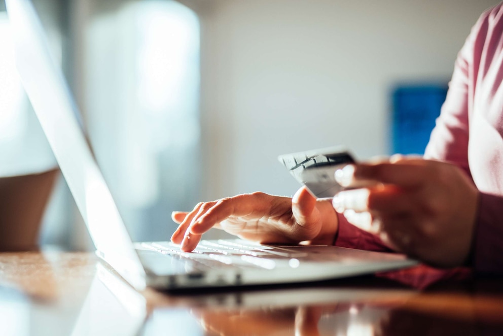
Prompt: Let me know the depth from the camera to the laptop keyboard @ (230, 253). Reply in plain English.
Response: About 720 mm.

